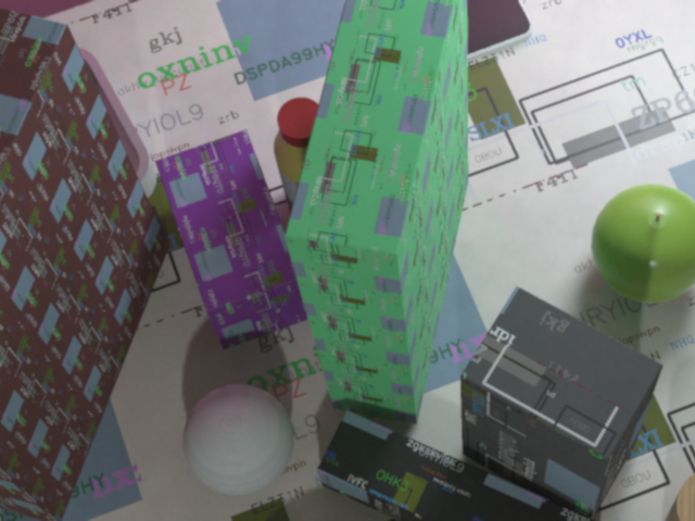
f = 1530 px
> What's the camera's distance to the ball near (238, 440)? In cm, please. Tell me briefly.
From the viewpoint of this photo, the ball near (238, 440) is 95.9 centimeters away.
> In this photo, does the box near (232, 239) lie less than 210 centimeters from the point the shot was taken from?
Yes.
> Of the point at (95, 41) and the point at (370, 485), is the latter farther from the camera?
No.
